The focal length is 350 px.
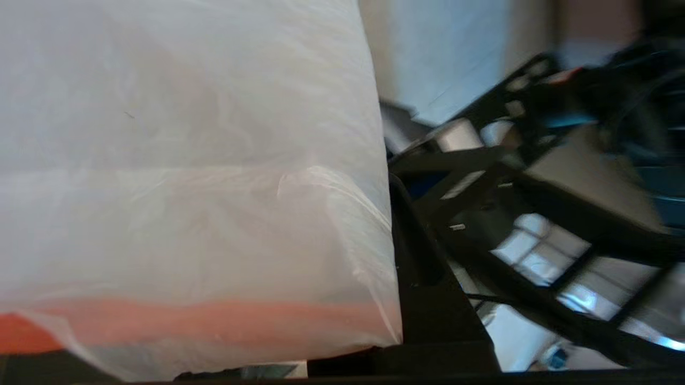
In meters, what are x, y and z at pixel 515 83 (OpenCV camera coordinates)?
(0.275, -0.179, 0.545)

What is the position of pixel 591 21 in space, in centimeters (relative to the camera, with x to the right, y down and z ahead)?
(79.9, -55.8, 110.2)

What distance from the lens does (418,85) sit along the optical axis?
3.268ft

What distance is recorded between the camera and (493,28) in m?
1.04

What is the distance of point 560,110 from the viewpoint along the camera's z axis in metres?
0.51

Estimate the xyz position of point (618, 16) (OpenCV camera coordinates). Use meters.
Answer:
(0.828, -0.537, 1.031)

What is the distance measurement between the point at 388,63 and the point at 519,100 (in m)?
0.45

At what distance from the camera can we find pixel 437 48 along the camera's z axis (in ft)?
3.19

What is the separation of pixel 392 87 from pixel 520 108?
46.2 cm

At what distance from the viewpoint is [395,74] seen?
94.5 cm

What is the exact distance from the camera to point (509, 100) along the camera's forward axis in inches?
21.43

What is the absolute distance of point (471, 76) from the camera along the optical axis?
1075 millimetres

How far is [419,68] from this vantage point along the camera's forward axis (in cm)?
97.2

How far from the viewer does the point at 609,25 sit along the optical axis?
1.06m
